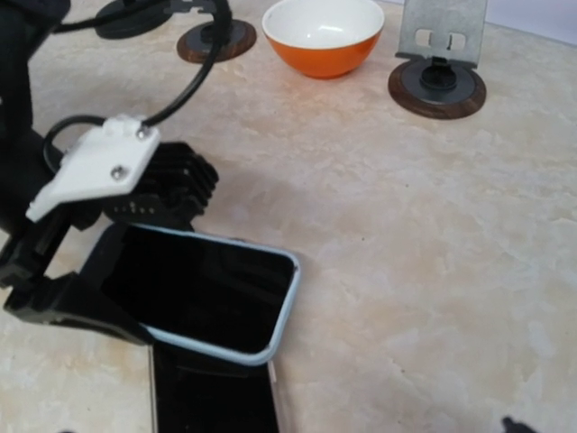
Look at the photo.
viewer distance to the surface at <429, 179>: 351 mm
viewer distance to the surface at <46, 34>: 186 mm
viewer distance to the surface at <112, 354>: 284 mm
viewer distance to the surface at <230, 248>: 302 mm
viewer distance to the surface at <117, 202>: 197 mm
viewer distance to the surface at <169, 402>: 253 mm
